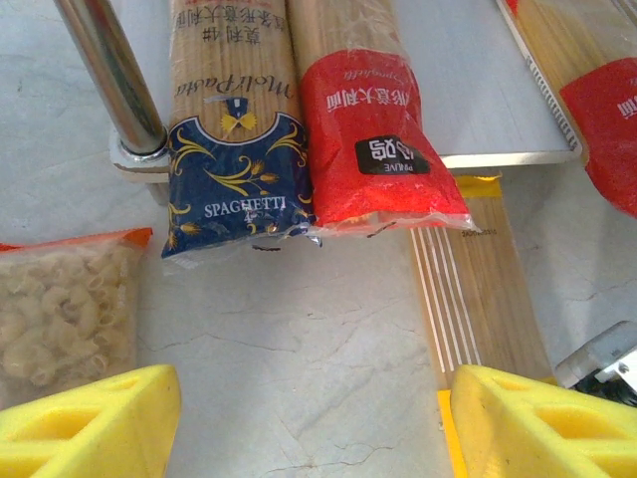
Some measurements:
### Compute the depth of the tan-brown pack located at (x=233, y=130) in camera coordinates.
About 20.4 centimeters.

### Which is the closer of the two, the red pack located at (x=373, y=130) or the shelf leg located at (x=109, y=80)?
The shelf leg.

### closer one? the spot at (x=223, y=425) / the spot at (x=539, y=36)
The spot at (x=223, y=425).

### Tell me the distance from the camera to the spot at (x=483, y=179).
About 29.9 centimeters.

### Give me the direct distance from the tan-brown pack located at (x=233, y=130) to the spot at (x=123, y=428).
About 16.4 centimeters.

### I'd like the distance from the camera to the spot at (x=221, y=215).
About 19.0 centimeters.

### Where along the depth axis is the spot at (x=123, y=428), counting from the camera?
About 6.7 centimeters.

